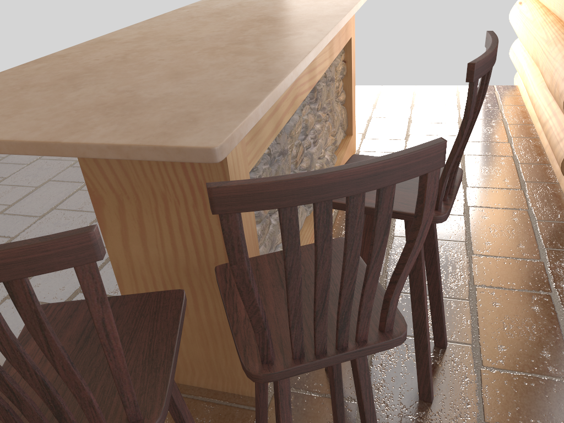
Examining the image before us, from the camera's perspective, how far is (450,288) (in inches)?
97.6

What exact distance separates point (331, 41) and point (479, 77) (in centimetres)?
168

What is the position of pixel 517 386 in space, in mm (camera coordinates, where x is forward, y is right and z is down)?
(1940, 935, 697)

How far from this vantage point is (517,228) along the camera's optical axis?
2891 millimetres

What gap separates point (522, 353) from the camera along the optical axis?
208 centimetres

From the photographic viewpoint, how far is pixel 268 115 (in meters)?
1.80

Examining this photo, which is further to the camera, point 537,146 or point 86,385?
point 537,146

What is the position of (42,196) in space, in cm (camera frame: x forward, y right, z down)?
(382, -187, -12)

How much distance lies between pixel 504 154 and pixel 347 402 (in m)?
2.63

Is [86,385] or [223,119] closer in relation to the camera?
[86,385]

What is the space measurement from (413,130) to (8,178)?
3.55 m

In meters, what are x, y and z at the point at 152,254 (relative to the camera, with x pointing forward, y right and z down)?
(1.75, -0.46, 0.15)

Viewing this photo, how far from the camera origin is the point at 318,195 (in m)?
0.76

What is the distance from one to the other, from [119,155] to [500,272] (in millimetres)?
2137

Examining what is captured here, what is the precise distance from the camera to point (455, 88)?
5279 mm

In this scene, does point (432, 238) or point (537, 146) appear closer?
point (432, 238)

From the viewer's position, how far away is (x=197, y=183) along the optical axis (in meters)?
1.54

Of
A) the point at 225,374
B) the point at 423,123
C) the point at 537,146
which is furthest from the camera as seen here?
the point at 423,123

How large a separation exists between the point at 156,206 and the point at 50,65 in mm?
804

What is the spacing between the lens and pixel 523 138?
4.01m

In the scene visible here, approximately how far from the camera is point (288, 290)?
888mm

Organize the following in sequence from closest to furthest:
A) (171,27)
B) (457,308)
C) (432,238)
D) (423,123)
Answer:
(432,238)
(457,308)
(171,27)
(423,123)

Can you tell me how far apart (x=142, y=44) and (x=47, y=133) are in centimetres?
110
